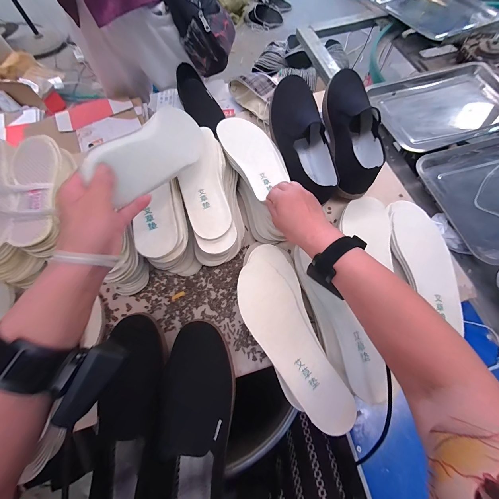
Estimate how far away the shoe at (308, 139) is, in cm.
46.0
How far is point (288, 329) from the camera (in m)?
0.35
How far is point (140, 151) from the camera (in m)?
0.33
